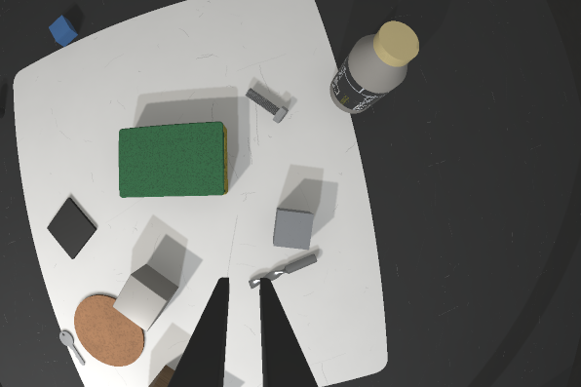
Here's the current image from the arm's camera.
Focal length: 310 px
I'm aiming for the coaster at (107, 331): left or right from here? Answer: left
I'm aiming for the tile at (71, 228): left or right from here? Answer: left
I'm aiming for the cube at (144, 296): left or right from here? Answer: left
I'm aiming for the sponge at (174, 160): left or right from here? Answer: left
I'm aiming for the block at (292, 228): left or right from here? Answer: right
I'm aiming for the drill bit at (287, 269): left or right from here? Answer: right
